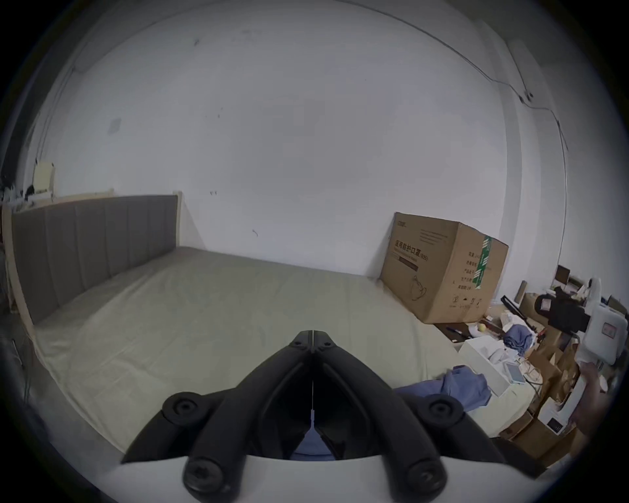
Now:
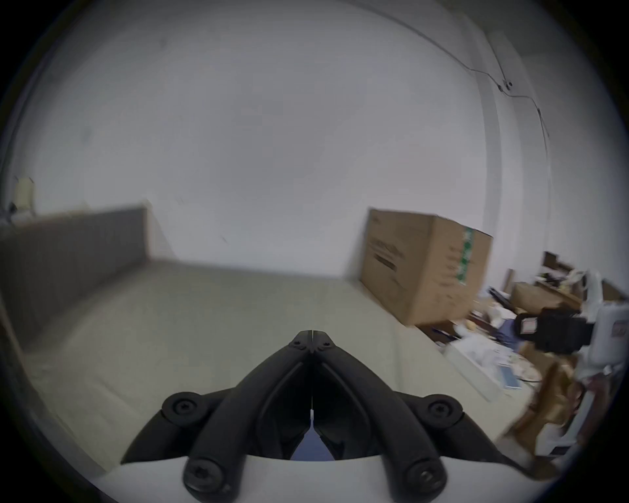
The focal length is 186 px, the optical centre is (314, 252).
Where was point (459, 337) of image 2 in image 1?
[472, 337]
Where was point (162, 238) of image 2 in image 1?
[192, 227]
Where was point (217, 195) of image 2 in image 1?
[250, 188]
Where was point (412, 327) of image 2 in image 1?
[430, 325]
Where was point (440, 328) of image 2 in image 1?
[455, 328]
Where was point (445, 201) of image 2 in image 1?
[466, 209]
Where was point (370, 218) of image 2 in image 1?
[395, 222]
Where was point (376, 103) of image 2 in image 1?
[405, 110]
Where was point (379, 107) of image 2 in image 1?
[407, 114]
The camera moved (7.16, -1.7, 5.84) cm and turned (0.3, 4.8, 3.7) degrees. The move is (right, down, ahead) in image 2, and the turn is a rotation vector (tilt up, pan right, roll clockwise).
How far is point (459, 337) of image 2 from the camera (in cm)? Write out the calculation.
Match in image 1: (472, 337)
Lens distortion: too large to triangulate
Estimated depth ≈ 61.3 cm
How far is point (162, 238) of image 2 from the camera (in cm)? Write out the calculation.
Match in image 1: (192, 227)
Lens distortion: too large to triangulate
Estimated depth ≈ 99.7 cm
